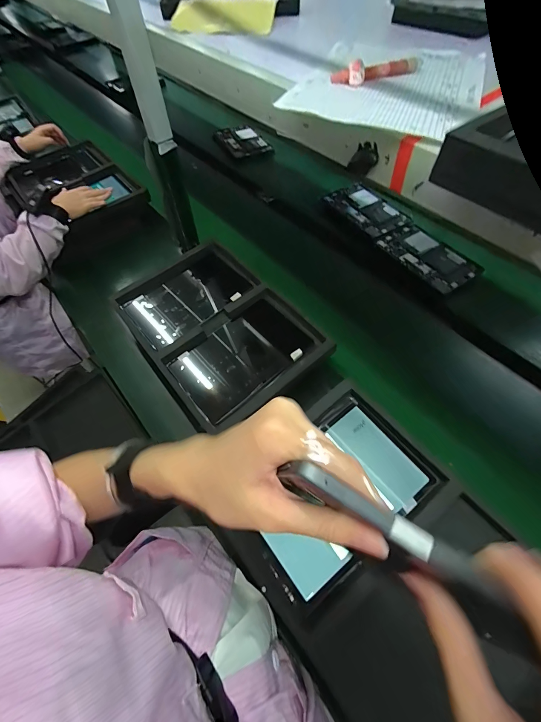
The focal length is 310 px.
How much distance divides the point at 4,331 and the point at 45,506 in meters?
0.981

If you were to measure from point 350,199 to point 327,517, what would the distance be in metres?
1.131

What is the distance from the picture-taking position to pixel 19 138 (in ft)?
3.318

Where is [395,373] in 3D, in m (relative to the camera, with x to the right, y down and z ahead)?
(0.302, 0.030, 0.755)

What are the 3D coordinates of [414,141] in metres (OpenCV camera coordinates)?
(0.141, -0.215, 0.307)

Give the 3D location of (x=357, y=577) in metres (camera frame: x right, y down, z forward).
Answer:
(0.113, 0.282, 0.407)

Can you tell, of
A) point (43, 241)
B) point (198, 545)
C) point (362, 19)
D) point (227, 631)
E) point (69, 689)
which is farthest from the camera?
point (362, 19)

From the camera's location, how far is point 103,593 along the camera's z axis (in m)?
0.214

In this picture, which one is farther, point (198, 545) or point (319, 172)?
point (319, 172)

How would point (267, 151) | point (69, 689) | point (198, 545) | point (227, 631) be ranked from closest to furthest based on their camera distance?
1. point (69, 689)
2. point (227, 631)
3. point (198, 545)
4. point (267, 151)

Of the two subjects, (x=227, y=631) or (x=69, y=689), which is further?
(x=227, y=631)

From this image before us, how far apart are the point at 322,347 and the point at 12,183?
123.0cm

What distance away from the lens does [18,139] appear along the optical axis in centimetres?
101.1

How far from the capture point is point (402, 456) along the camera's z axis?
479 mm

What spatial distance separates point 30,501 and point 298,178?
1.443 m

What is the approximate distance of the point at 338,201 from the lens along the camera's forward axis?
105.1cm

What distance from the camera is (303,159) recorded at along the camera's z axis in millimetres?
1277

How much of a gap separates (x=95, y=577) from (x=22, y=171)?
1375 millimetres

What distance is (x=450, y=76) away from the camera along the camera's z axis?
412 millimetres

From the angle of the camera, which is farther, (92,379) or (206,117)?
(206,117)

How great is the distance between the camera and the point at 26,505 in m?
0.237

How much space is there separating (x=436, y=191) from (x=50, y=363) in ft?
4.061

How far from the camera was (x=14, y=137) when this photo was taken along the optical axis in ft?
3.333
